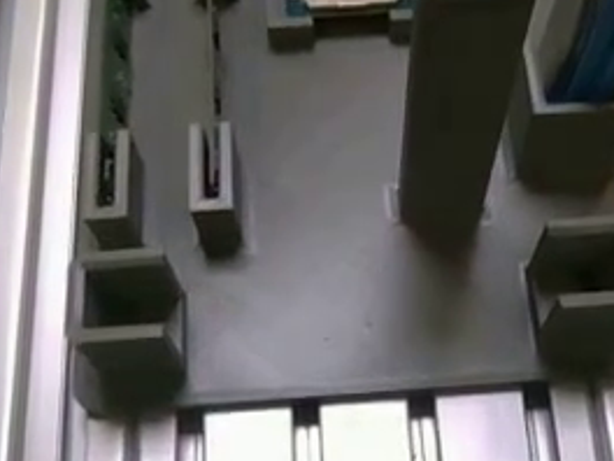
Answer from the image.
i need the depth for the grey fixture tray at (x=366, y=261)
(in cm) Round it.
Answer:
I'd say 33 centimetres.
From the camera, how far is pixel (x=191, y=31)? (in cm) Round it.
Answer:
38 centimetres or so.
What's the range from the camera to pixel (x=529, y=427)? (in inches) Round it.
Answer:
Estimated at 12 inches.
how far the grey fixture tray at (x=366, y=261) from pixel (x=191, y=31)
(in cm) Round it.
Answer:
About 12 centimetres.
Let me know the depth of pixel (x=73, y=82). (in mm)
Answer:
Maybe 378 millimetres.
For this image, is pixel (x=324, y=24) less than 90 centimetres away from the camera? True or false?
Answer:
True
